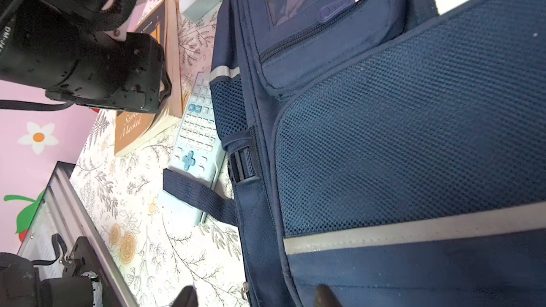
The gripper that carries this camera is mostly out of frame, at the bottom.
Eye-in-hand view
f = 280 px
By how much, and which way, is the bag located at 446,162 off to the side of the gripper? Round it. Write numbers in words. right by nine centimetres
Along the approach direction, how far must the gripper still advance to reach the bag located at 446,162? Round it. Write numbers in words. six centimetres
